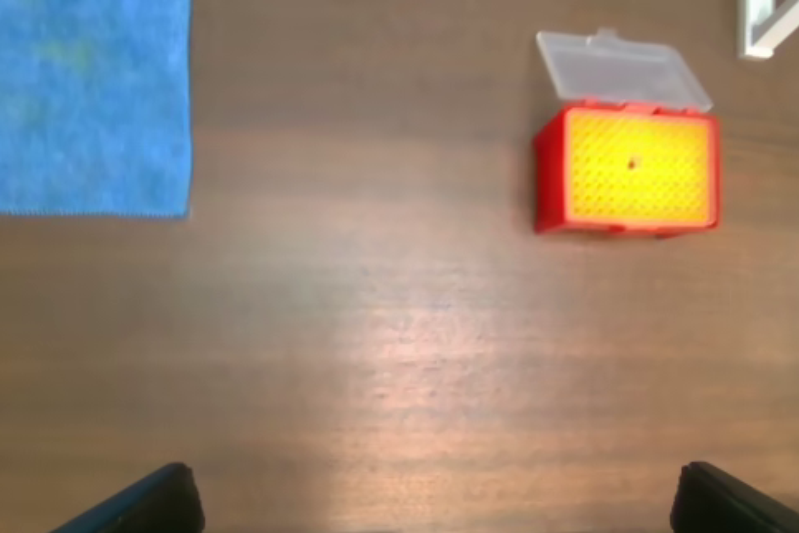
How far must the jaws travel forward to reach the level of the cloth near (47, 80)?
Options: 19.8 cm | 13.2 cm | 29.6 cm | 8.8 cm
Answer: 29.6 cm
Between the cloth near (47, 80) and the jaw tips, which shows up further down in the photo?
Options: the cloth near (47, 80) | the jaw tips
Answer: the jaw tips
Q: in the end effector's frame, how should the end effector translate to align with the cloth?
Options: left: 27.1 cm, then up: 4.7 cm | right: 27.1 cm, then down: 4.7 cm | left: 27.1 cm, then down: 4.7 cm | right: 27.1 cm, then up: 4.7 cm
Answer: left: 27.1 cm, then up: 4.7 cm
